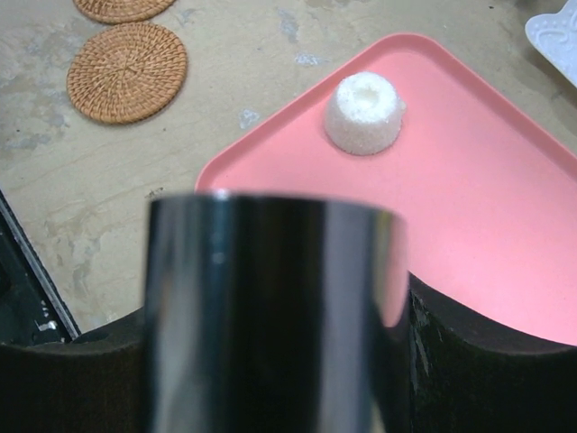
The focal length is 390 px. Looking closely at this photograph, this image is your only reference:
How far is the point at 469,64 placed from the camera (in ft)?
0.981

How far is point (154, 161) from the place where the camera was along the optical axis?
298 mm

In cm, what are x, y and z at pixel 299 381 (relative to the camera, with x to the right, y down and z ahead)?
(0.2, 3.1, 7.2)

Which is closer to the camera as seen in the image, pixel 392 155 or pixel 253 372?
pixel 253 372

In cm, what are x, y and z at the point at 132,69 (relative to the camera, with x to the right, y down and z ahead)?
(-12.5, -11.9, 32.4)

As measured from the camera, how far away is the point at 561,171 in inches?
10.19

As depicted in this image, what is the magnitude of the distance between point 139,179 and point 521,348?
0.920 ft

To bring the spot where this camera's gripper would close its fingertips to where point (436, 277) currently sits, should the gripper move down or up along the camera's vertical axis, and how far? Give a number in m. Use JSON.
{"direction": "down", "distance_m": 0.021}

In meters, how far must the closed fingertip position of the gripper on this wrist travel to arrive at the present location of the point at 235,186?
0.146

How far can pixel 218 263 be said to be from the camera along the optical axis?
75 millimetres

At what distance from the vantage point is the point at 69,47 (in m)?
0.346

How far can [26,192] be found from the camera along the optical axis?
30.1 centimetres

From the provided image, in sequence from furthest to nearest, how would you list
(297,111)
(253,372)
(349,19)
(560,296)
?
(349,19), (297,111), (560,296), (253,372)

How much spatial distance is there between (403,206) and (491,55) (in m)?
0.149

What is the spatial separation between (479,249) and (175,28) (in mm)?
301

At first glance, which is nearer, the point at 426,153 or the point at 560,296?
the point at 560,296

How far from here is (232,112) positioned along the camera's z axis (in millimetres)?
306

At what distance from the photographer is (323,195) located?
27.9 centimetres

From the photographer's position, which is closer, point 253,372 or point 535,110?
point 253,372

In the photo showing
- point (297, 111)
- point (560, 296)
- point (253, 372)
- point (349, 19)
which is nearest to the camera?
point (253, 372)

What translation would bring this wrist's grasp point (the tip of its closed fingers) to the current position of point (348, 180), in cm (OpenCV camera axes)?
(3.6, -4.3, 12.5)

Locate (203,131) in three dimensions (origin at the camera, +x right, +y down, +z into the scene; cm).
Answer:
(-6.4, -6.5, 30.3)

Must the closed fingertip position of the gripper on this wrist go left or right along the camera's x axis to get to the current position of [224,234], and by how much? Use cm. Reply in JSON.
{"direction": "left", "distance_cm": 1.9}

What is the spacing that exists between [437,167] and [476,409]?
23.4 cm

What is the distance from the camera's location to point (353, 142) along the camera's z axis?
10.69 inches

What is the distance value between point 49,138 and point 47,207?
5.9 centimetres
